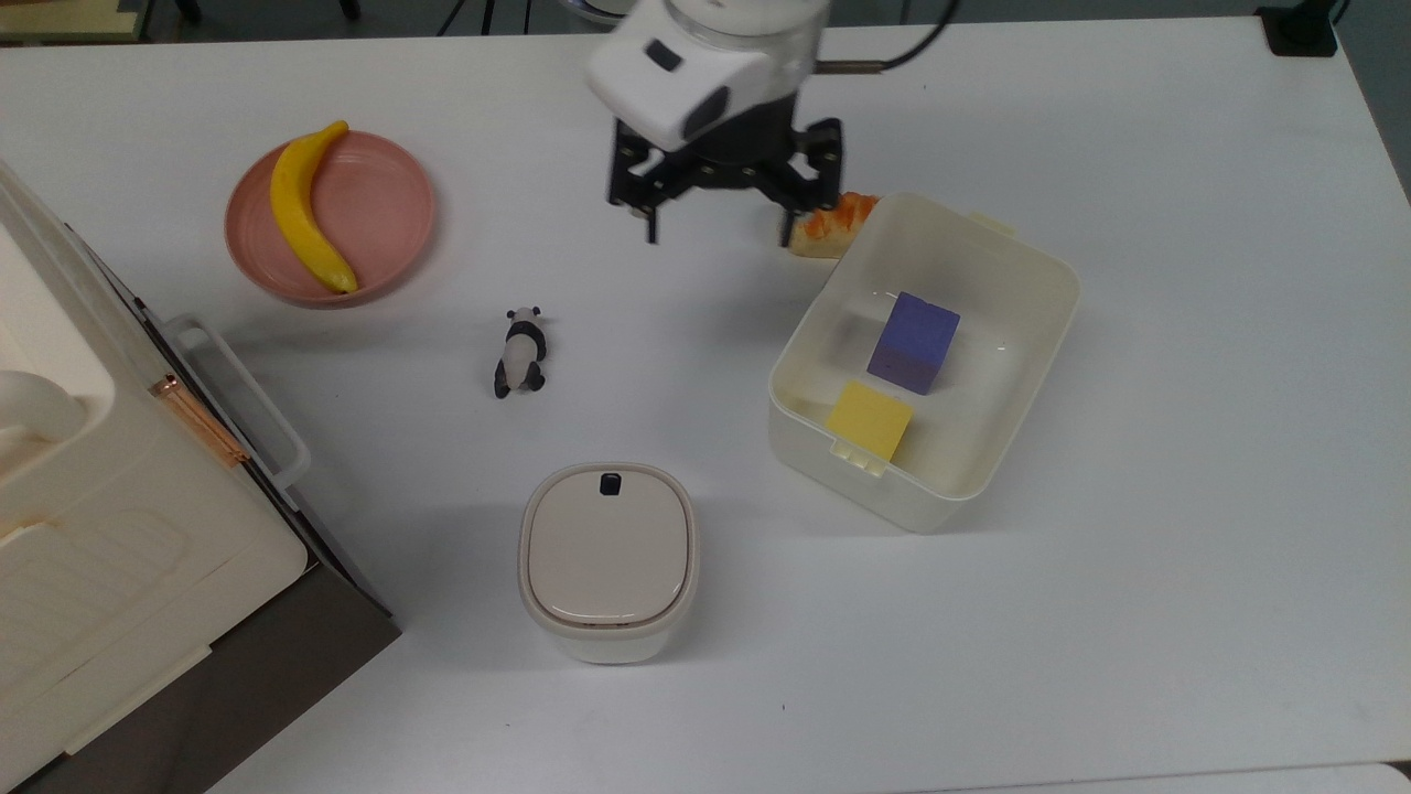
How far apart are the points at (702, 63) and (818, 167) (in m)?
0.146
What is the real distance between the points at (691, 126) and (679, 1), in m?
0.060
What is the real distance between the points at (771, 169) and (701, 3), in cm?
15.4
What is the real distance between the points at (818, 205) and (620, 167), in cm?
13.5
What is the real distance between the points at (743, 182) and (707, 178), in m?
0.029
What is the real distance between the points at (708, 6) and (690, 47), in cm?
2.3
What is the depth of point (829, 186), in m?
0.625
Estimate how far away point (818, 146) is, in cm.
60.3
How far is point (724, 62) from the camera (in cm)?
48.2
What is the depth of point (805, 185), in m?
0.648
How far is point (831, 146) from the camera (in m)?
0.596
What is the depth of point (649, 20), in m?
0.495
